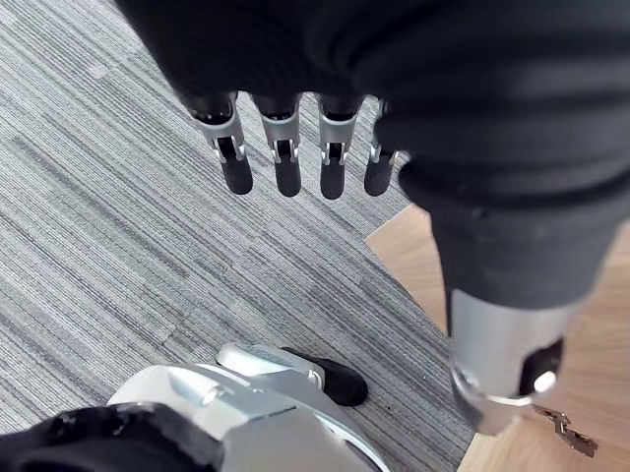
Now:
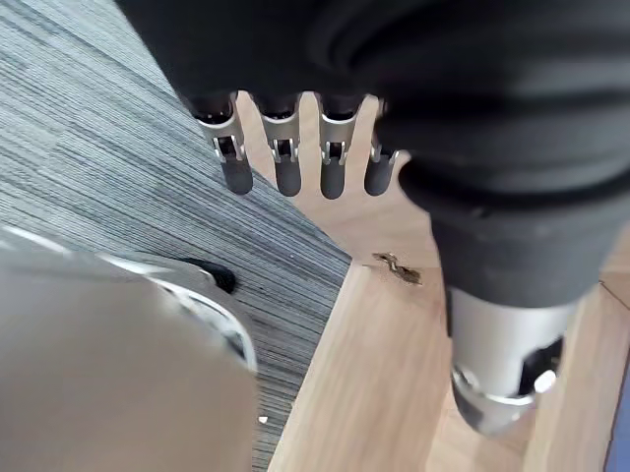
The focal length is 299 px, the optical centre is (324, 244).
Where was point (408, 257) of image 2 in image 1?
[586, 424]
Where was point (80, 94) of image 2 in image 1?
[272, 210]
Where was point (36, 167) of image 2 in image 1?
[232, 263]
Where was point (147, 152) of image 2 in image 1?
[311, 259]
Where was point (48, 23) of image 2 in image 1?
[263, 157]
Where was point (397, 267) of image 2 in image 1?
[566, 431]
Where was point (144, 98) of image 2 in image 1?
[317, 215]
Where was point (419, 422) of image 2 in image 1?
out of view
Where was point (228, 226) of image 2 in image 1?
[366, 334]
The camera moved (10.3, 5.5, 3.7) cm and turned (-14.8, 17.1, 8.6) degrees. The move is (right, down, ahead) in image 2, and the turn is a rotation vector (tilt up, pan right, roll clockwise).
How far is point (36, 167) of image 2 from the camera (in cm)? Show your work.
Same point in image 1: (232, 263)
Lens distortion: small
Without the rotation = (232, 263) rotated by (14.8, -17.1, -8.6) degrees = (117, 205)
Shift in x = 117 − 36 = 81 px
Pixels from centre = 117 − 324 = -207 px
Depth = (focal length × move right − pixels from centre × move ahead) / shift = (299 × 10.3 − (-207) × 3.7) / 81 = (3079.7 − (-765.9)) / 81 = 3845.6 / 81 = 47.5 cm
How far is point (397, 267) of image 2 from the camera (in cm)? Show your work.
Same point in image 1: (566, 431)
Lens distortion: small
Without the rotation = (566, 431) rotated by (14.8, -17.1, -8.6) degrees = (443, 294)
Shift in x = 443 − 397 = 46 px
Pixels from centre = 443 − 324 = 119 px
Depth = (focal length × move right − pixels from centre × move ahead) / shift = (299 × 10.3 − 119 × 3.7) / 46 = (3079.7 − 440.3) / 46 = 2639.4 / 46 = 57.4 cm
